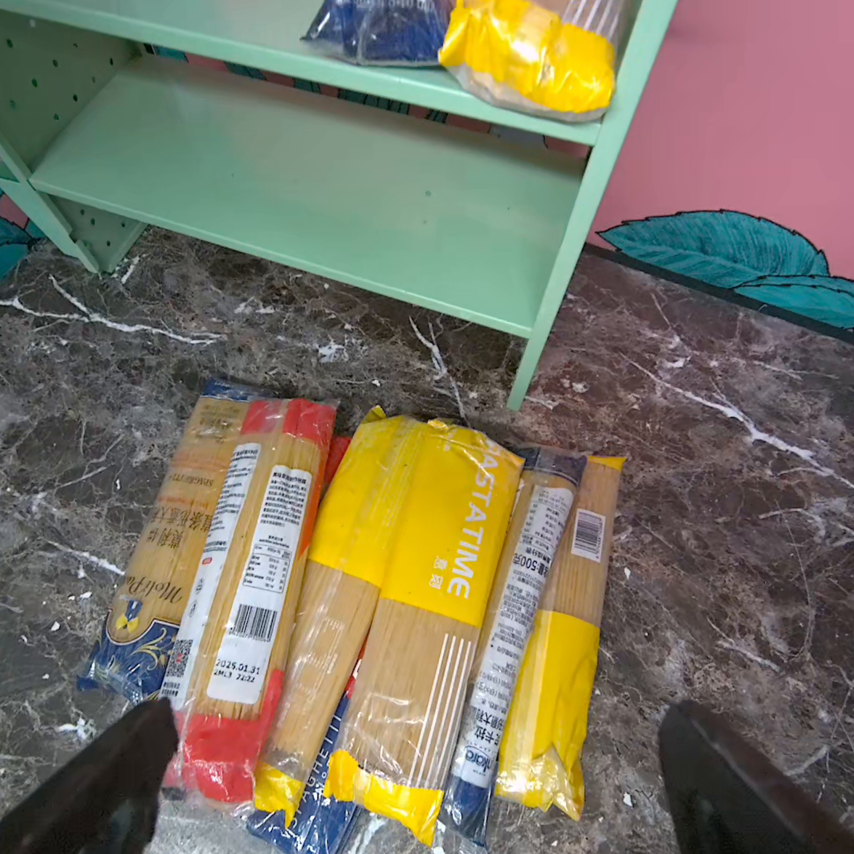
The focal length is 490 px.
Prompt: Locate the white label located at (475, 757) in 3D relative to the camera. Output x, y, z in millimeters, where the axes are x right, y down, z forward.
Response: (41, 195, 329)

Prompt: Please state where the yellow-ended pack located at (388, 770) is relative to the camera as three numbers (x, y, z) in millimeters, using axes x right, y down, z forward.
Response: (-16, 191, 310)

